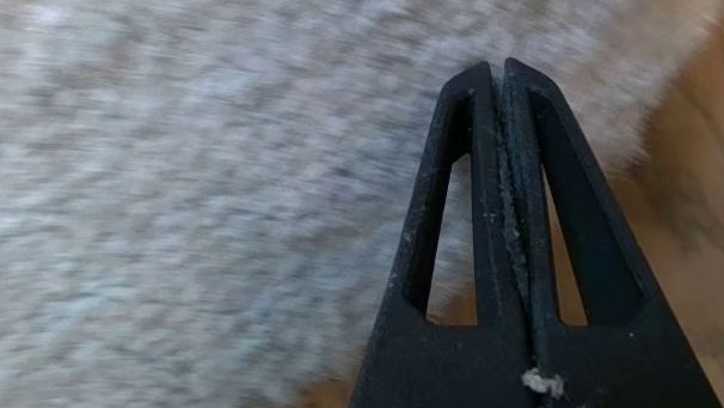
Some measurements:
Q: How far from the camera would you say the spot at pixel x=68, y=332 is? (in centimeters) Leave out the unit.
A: 14.9
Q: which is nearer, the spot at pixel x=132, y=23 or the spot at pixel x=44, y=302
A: spot at pixel x=132, y=23
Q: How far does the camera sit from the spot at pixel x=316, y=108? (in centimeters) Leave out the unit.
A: 13.9
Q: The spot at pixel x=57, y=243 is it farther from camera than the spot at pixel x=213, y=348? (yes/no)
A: No.
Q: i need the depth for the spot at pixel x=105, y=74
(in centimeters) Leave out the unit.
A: 12.6
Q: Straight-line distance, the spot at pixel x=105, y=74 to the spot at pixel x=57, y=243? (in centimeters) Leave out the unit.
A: 3.2
